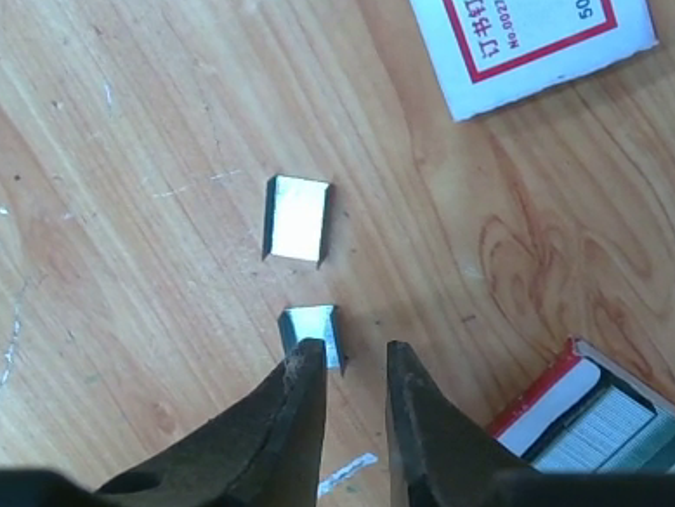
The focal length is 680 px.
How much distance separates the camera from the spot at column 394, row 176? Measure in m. The camera is separated from the spot at column 394, row 176 by 0.144 meters.
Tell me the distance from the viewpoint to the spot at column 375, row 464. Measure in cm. The distance from the camera to the spot at column 375, row 464 is 17.2 centimeters.
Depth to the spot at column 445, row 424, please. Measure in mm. The estimated depth of the spot at column 445, row 424 from the camera is 94 millimeters.
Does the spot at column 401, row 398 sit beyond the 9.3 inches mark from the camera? No
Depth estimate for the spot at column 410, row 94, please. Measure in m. The spot at column 410, row 94 lies at roughly 0.138 meters from the camera.
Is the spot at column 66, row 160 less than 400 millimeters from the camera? Yes
